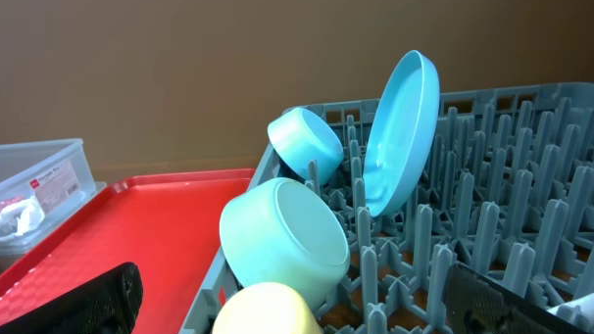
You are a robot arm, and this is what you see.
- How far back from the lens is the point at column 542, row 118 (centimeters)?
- Approximately 48.0 cm
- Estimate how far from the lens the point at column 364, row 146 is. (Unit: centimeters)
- Approximately 56.3 cm
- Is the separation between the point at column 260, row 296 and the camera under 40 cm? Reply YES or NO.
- YES
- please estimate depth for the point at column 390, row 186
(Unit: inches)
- Approximately 15.4 in
